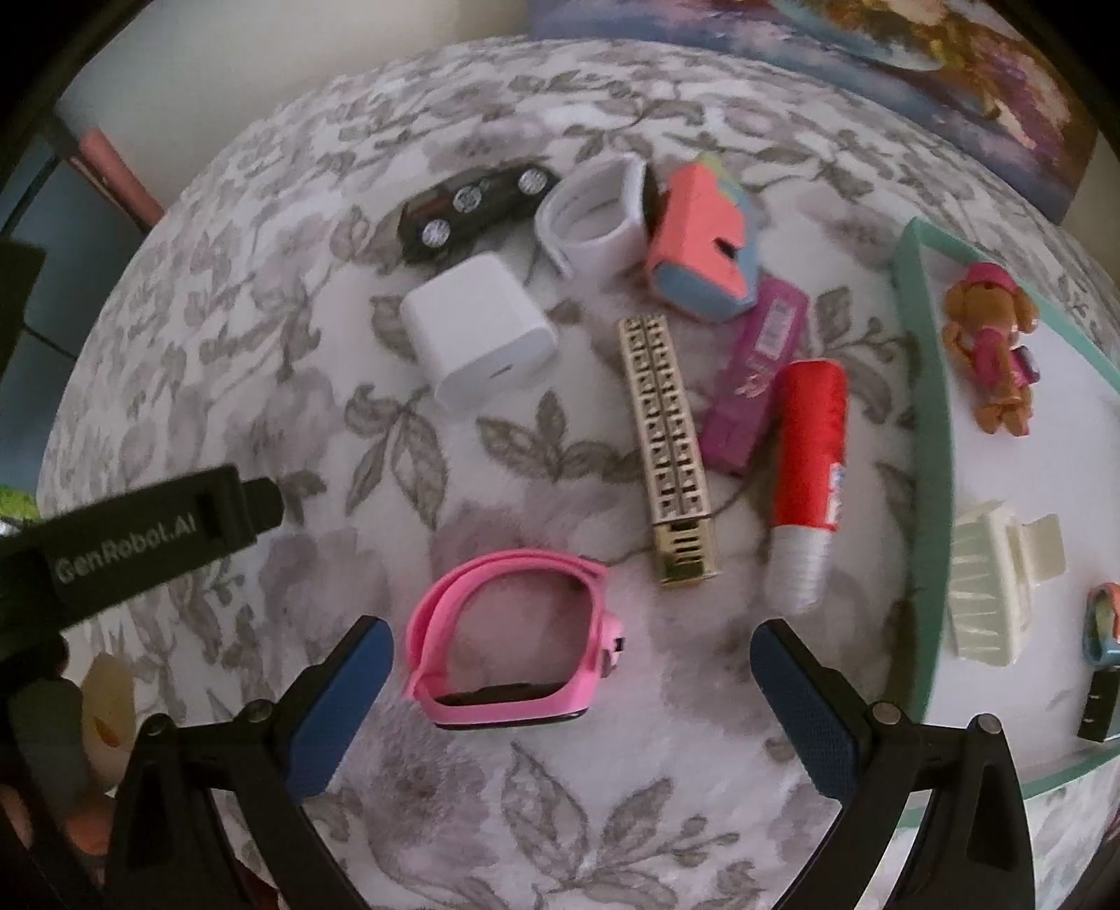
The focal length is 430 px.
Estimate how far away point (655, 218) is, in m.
0.128
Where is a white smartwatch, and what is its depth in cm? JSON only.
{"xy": [593, 225], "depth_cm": 15.8}
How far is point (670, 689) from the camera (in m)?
0.114
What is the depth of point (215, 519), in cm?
7.0
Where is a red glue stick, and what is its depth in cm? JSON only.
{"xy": [810, 386], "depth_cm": 10.8}
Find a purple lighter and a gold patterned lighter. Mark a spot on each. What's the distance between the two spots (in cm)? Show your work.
Purple lighter: pixel (740, 415), depth ≈ 12.0 cm
Gold patterned lighter: pixel (674, 481), depth ≈ 10.9 cm
Difference across the image ≈ 3.2 cm
Depth difference = 12.0 - 10.9 = 1.1 cm
Straight-line distance = √(difference across the image² + depth difference²) = √(3.2² + 1.1²) = 3.4 cm
